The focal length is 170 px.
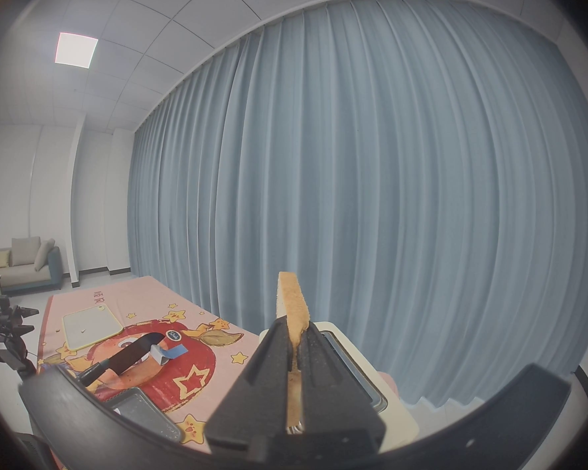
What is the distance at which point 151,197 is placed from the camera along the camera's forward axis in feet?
6.001

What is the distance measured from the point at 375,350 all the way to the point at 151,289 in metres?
1.183

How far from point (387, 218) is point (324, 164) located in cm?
41.5

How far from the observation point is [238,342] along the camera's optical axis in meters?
0.412

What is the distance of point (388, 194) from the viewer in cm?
70.4

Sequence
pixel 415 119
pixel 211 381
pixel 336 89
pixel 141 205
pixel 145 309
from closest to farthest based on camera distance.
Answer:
pixel 211 381 → pixel 145 309 → pixel 415 119 → pixel 336 89 → pixel 141 205

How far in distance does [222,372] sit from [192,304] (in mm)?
376

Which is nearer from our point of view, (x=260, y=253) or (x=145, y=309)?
(x=145, y=309)

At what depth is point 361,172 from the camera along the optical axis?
775mm

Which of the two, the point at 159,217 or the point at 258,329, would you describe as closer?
the point at 258,329

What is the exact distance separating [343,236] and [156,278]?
239.3 centimetres

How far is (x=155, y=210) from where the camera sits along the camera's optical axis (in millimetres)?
1768

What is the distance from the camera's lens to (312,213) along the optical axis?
88.4 centimetres

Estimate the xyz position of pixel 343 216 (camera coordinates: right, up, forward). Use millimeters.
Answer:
(236, 89, 803)

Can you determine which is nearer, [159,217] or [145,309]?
[145,309]

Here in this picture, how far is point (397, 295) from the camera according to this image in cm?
74.1

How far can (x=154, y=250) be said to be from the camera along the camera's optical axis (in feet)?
6.047

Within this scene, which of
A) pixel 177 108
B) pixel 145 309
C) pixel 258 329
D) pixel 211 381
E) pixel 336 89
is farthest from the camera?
pixel 177 108

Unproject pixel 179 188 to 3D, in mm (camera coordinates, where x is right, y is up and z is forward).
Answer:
(-1094, 438, 1435)

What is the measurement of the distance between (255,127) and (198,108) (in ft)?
2.765

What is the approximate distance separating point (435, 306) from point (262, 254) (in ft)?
3.209

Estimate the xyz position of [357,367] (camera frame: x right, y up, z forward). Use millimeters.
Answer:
(77, -163, 172)

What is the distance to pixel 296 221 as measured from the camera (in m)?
0.889
